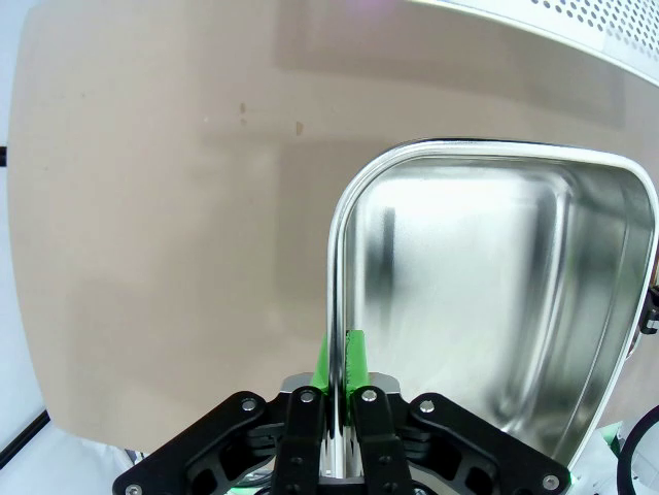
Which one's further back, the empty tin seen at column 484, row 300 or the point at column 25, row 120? point at column 25, row 120
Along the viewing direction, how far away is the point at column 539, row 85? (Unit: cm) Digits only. 34
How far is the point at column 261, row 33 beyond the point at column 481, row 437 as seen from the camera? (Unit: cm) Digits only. 24
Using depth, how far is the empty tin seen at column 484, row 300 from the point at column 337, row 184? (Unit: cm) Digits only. 19
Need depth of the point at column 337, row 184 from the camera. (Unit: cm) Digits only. 36
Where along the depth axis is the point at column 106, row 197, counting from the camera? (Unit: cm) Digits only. 35
